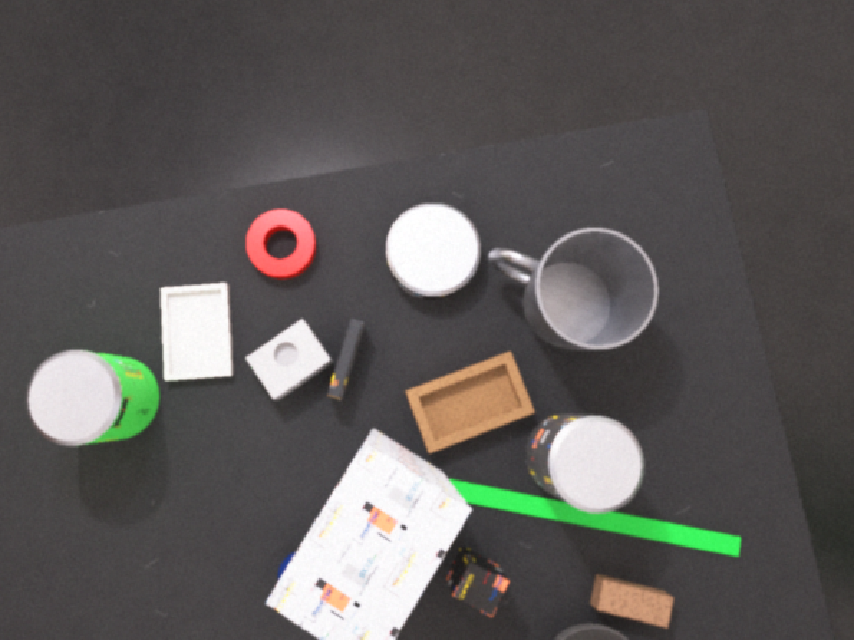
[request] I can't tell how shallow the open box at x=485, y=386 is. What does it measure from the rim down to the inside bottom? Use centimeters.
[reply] 1.5cm
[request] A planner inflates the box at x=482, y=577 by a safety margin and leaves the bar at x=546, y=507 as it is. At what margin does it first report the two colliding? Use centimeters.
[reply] 3.8cm
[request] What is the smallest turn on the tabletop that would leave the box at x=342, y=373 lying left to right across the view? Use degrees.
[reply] 74 degrees
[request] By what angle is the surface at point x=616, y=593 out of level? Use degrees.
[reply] 1 degree
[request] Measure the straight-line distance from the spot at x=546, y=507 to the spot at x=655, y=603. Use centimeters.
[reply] 11.9cm
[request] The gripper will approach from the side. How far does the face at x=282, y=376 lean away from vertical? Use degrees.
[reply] 90 degrees
